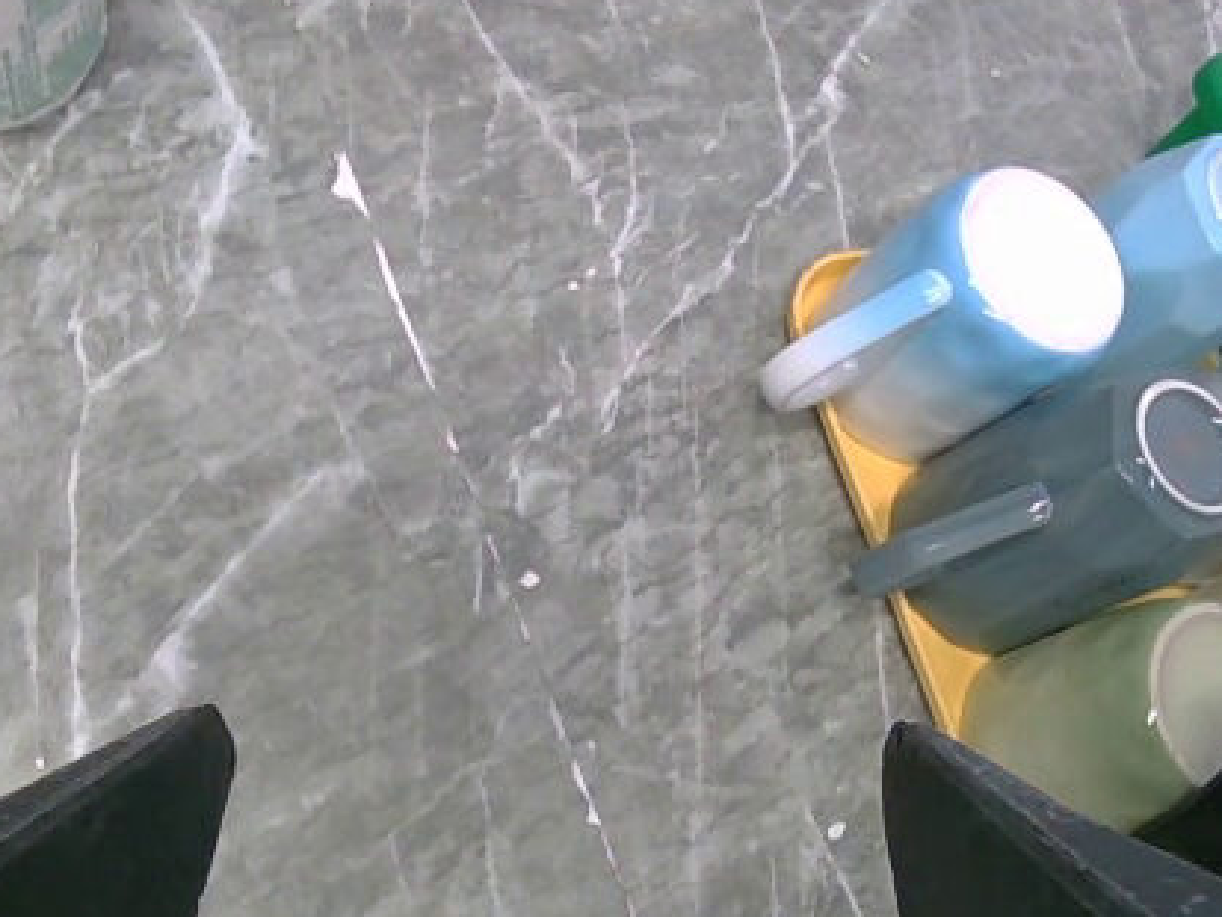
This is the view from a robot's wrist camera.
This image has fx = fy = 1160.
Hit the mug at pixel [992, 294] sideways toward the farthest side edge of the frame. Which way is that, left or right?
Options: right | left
left
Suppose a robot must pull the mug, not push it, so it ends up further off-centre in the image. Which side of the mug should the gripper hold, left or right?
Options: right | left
right
